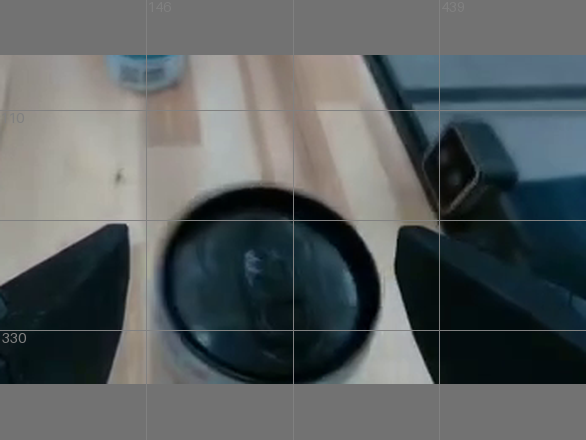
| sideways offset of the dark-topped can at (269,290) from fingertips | right by 0.3 centimetres |
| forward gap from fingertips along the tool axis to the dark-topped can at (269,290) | 1.6 centimetres |
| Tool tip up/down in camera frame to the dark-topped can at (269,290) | down |
